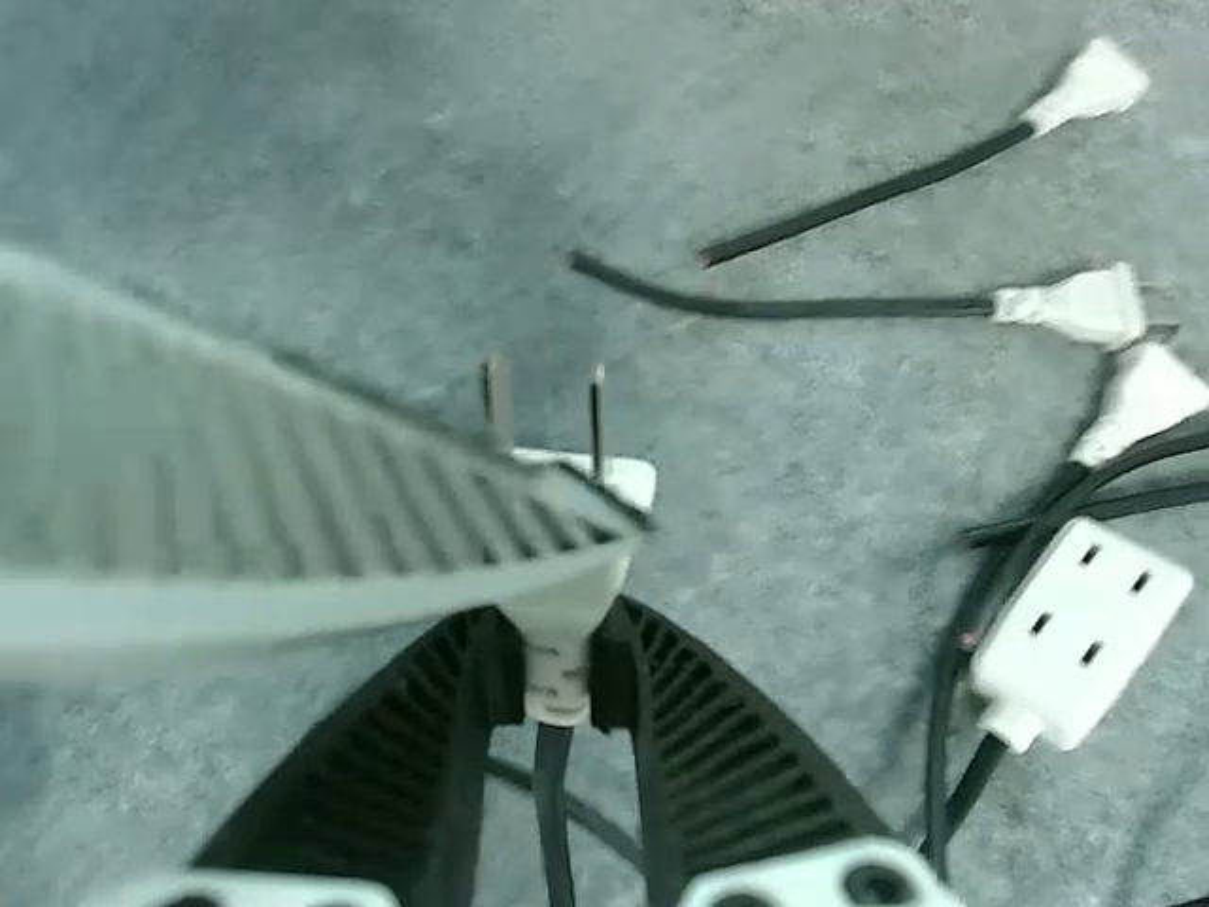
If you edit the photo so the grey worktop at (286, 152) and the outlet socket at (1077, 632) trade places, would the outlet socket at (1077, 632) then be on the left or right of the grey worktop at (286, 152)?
left
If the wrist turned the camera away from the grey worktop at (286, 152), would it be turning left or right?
right
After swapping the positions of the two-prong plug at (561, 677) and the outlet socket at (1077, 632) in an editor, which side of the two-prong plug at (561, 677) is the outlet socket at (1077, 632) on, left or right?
left
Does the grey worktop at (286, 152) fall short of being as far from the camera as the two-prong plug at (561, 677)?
no
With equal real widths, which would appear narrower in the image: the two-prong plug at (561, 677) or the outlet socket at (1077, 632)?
the outlet socket
